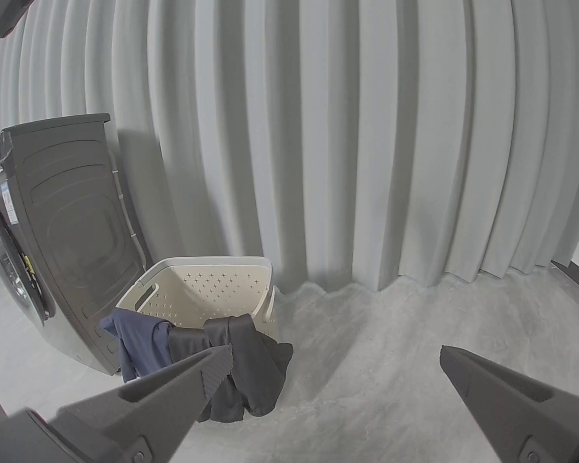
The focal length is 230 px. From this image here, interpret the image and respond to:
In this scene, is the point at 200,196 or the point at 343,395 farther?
the point at 200,196

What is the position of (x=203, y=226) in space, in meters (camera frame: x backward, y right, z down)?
(-0.964, -0.373, -0.023)

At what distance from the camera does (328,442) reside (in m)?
0.432

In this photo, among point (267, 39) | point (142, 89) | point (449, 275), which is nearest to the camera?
point (267, 39)

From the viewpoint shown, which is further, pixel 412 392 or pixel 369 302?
pixel 369 302

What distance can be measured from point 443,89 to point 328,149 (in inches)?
18.39

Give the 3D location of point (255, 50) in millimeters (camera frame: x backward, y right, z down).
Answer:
(-639, -137, -602)

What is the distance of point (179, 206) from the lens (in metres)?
0.879

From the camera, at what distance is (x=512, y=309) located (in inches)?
25.75

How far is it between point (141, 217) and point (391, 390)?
114.5 cm

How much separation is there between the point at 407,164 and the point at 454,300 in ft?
2.059

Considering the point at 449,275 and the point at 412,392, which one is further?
the point at 449,275

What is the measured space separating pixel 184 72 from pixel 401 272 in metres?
1.245

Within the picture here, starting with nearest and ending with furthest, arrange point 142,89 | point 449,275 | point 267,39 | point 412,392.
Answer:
1. point 412,392
2. point 267,39
3. point 142,89
4. point 449,275

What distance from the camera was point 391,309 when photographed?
82.9 centimetres

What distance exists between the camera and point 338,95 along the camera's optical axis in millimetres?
652

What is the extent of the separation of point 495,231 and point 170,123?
1.440m

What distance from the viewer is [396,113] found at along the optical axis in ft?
2.044

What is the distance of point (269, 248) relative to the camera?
0.945m

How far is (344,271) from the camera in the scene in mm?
957

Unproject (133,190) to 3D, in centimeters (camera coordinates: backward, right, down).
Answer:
(-87.3, -66.5, -17.2)

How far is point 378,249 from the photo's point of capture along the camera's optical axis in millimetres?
843

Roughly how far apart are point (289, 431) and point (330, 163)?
81.2 centimetres
